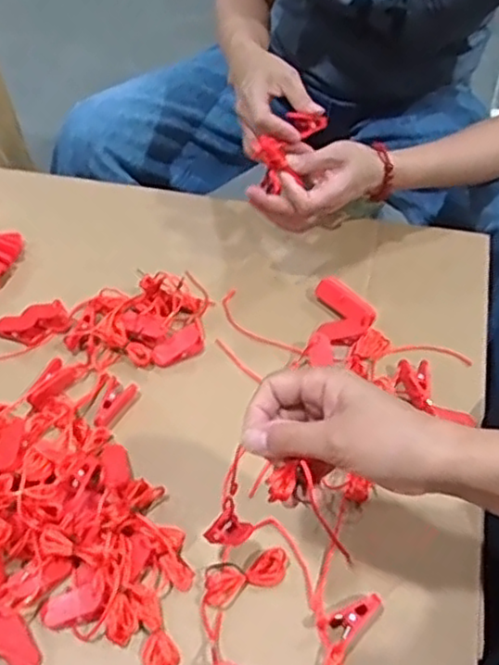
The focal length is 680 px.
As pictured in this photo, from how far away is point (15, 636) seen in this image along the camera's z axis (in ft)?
1.603

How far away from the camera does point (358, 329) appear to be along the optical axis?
0.636 metres

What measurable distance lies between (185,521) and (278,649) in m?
0.118

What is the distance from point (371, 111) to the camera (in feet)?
2.957

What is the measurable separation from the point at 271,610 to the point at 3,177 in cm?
56.8

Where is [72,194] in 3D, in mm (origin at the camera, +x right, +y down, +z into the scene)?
(-203, -159, 774)

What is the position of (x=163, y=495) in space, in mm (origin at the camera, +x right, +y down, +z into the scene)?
(-70, 133, 559)

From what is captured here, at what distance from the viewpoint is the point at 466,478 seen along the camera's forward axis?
37.7cm

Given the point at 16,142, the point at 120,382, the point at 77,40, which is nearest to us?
the point at 120,382

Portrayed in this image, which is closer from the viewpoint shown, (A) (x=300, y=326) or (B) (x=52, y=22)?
(A) (x=300, y=326)

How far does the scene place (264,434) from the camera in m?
0.400

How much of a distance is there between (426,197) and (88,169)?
0.418 meters

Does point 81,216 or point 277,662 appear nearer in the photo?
point 277,662

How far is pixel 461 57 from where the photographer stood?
0.889 meters

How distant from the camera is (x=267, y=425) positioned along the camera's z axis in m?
0.400

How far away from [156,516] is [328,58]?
0.613 metres

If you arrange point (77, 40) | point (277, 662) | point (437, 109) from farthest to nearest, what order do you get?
point (77, 40) → point (437, 109) → point (277, 662)

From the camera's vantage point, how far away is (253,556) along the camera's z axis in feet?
1.744

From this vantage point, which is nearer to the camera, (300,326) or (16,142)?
(300,326)

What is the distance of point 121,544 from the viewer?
0.512 m

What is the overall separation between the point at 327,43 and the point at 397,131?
0.463ft

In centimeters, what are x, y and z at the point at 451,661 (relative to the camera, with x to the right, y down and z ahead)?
(14.5, 23.7, 49.8)

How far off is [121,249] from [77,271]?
5.2cm
